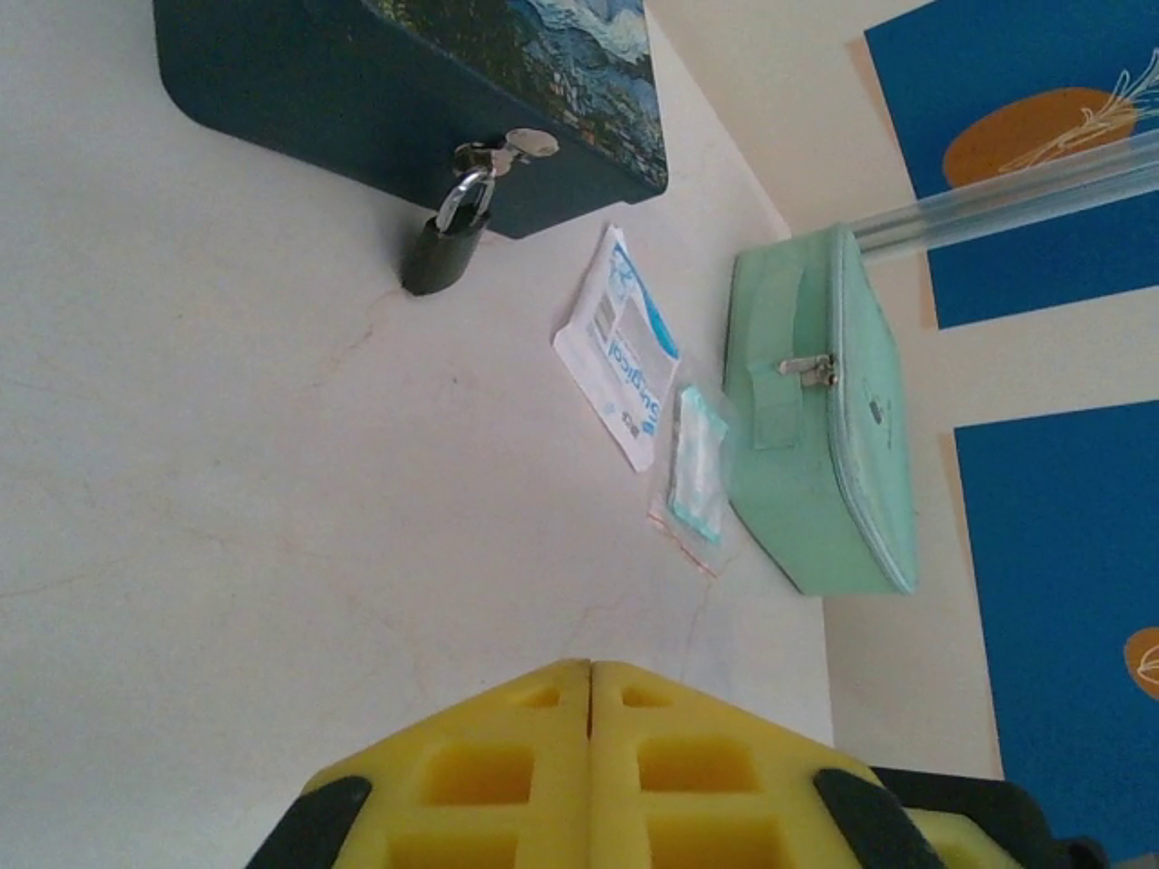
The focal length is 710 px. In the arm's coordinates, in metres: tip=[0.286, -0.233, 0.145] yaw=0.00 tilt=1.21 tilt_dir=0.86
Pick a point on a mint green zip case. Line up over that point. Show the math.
Mint green zip case: at (824, 417)
Spot straight below the gripper: (91, 695)
Error right in the picture ≈ 0.367 m
Error up in the picture ≈ 0.165 m
Picture right, in the arm's axes = (cos(yaw), sin(yaw)) = (cos(0.00), sin(0.00)) = (1.000, 0.000)
Picture up, in the arm's axes = (-sin(yaw), cos(yaw)) = (0.000, 1.000)
Move = error right * picture right + error up * picture up = 0.367 * (1.000, 0.000) + 0.165 * (0.000, 1.000) = (0.367, 0.165) m
New position = tip + move = (0.286, -0.233) + (0.367, 0.165) = (0.653, -0.068) m
Length of the move = sqrt(0.367^2 + 0.165^2) = 0.402 m
Already lined up (within 0.02 m)? 0.402 >= 0.02, so no
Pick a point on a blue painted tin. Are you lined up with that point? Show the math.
Blue painted tin: at (363, 91)
Spot straight below the gripper: (91, 695)
Error right in the picture ≈ 0.012 m
Error up in the picture ≈ 0.154 m
Picture right, in the arm's axes = (cos(yaw), sin(yaw)) = (cos(0.00), sin(0.00)) = (1.000, 0.000)
Picture up, in the arm's axes = (-sin(yaw), cos(yaw)) = (0.000, 1.000)
Move = error right * picture right + error up * picture up = 0.012 * (1.000, 0.000) + 0.154 * (0.000, 1.000) = (0.012, 0.154) m
New position = tip + move = (0.286, -0.233) + (0.012, 0.154) = (0.298, -0.079) m
Length of the move = sqrt(0.012^2 + 0.154^2) = 0.154 m
Lined up (within 0.02 m)? 0.154 >= 0.02, so no
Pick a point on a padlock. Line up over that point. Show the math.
Padlock: at (440, 254)
Spot straight below the gripper: (91, 695)
Error right in the picture ≈ 0.072 m
Error up in the picture ≈ 0.145 m
Picture right, in the arm's axes = (cos(yaw), sin(yaw)) = (cos(0.00), sin(0.00)) = (1.000, 0.000)
Picture up, in the arm's axes = (-sin(yaw), cos(yaw)) = (0.000, 1.000)
Move = error right * picture right + error up * picture up = 0.072 * (1.000, 0.000) + 0.145 * (0.000, 1.000) = (0.072, 0.145) m
New position = tip + move = (0.286, -0.233) + (0.072, 0.145) = (0.358, -0.088) m
Length of the move = sqrt(0.072^2 + 0.145^2) = 0.162 m
Already lined up (within 0.02 m)? 0.162 >= 0.02, so no
